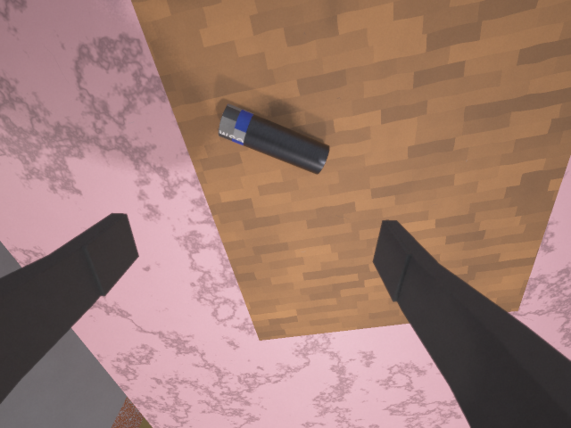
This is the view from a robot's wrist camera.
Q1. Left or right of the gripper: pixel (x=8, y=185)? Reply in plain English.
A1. Left, as far as I can tell.

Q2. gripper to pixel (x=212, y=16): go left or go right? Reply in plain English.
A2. It's left for pixel (x=212, y=16).

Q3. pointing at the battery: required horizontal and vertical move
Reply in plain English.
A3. Jog 5 millimetres right and 28 millimetres up.

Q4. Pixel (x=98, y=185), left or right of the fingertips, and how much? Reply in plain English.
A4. 132 millimetres left, approximately.

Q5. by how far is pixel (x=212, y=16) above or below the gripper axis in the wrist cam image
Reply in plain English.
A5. Moving 93 millimetres up aligns it.

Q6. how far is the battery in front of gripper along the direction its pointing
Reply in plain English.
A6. Looks like 70 millimetres.

